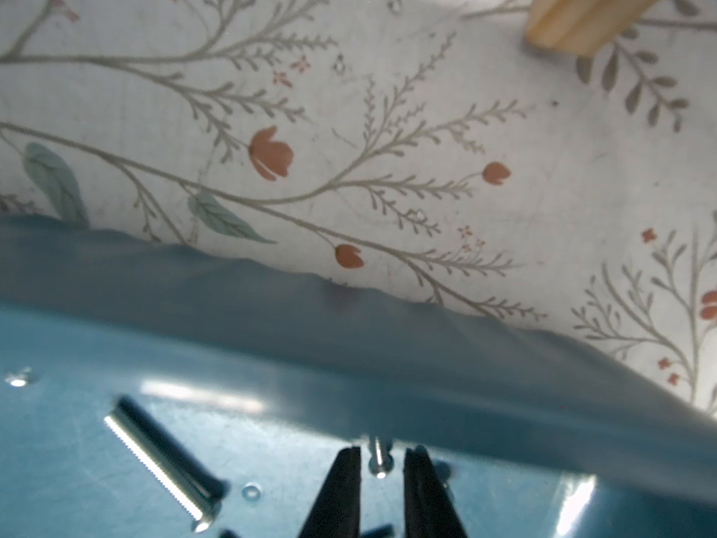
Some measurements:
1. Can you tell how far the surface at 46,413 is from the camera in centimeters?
Roughly 10.5 cm.
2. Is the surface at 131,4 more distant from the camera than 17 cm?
No.
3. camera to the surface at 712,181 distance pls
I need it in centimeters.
Roughly 8.6 cm.
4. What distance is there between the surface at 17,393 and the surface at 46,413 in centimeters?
Roughly 0.9 cm.
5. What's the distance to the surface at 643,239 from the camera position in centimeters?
Roughly 9.1 cm.
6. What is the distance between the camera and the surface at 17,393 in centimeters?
Roughly 10.3 cm.
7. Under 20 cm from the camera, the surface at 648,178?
Yes.
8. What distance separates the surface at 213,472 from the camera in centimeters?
Roughly 10.8 cm.
